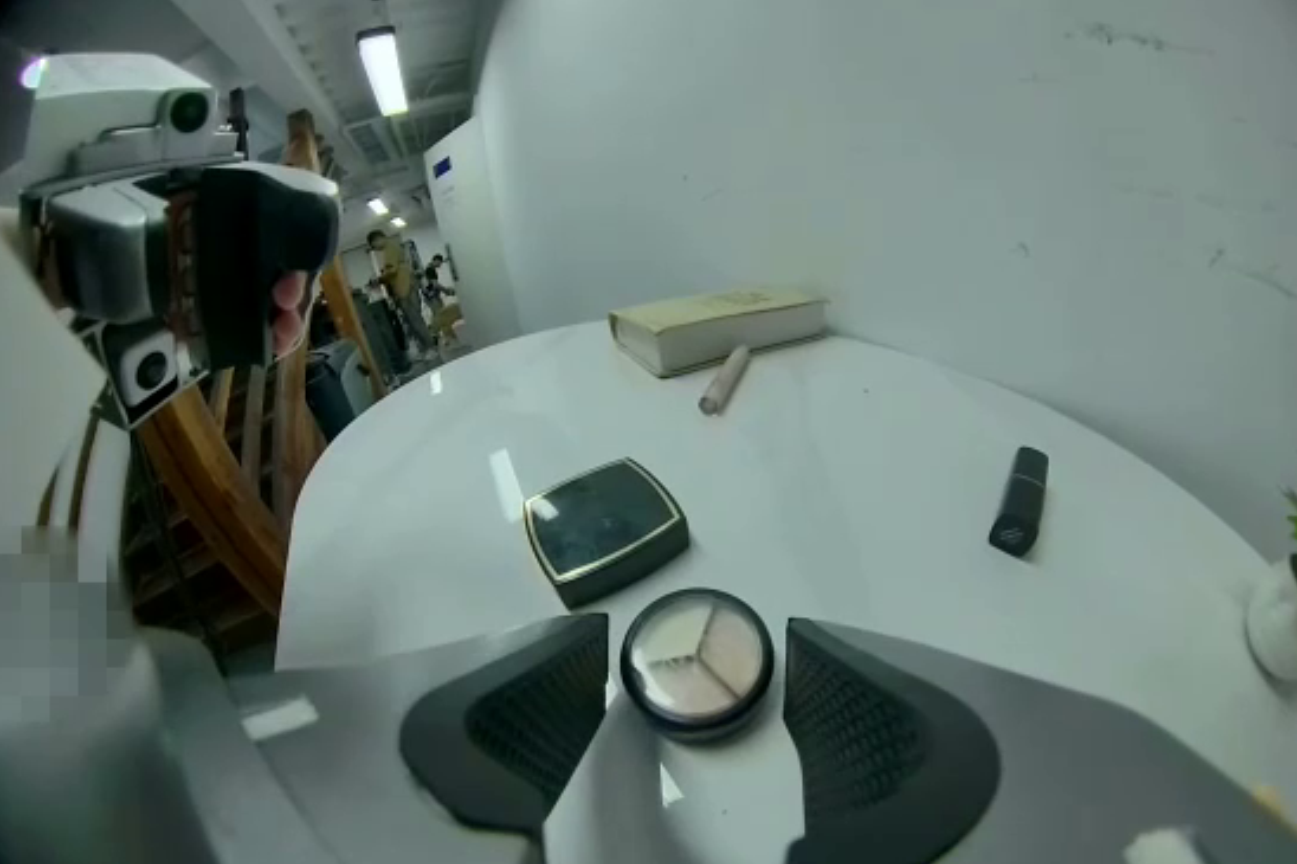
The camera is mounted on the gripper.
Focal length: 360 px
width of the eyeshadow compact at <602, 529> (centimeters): 7
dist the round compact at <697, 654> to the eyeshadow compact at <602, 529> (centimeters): 7
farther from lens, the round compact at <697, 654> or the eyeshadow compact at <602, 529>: eyeshadow compact
